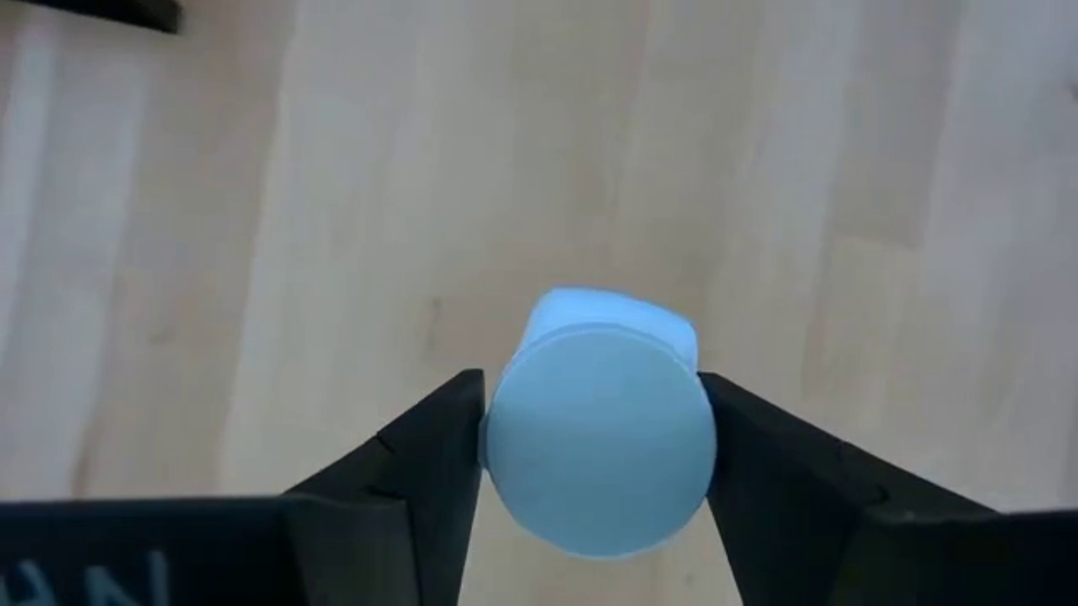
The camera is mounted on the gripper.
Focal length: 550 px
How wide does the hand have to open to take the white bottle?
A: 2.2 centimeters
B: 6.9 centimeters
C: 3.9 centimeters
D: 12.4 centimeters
C

